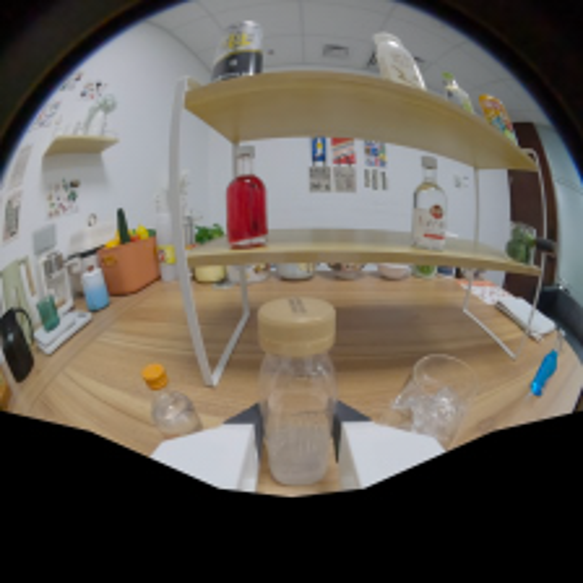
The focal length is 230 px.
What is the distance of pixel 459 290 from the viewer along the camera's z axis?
0.522 m

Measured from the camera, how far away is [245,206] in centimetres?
18.7

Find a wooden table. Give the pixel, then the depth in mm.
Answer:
(378, 342), 329 mm

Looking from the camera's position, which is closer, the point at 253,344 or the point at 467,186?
the point at 253,344

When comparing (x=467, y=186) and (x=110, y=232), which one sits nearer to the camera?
(x=110, y=232)

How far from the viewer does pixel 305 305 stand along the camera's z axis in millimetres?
106

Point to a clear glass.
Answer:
(430, 394)

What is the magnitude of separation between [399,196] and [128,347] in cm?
218.9

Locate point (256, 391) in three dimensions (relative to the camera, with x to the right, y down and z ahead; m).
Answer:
(-0.041, 0.115, 0.245)

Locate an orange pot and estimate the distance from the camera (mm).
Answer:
(128, 264), 521 mm

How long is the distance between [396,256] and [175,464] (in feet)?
0.662

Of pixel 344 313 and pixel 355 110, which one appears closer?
pixel 355 110

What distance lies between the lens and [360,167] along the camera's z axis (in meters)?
1.729

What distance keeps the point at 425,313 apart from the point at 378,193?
69.11 inches

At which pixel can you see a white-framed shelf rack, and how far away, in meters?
[352,110], 0.190 meters

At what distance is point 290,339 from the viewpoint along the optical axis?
0.298 ft

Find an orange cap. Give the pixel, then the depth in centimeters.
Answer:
[154,376], 12.7 centimeters

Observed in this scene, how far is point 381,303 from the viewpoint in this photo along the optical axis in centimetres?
46.3

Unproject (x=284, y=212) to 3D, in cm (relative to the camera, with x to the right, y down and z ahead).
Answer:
(-5.9, -71.5, 191.9)

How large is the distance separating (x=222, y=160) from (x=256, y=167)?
339 millimetres

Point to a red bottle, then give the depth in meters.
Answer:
[245, 209], 0.188 meters

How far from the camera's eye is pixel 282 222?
6.412 feet

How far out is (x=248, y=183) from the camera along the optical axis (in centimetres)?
18.2
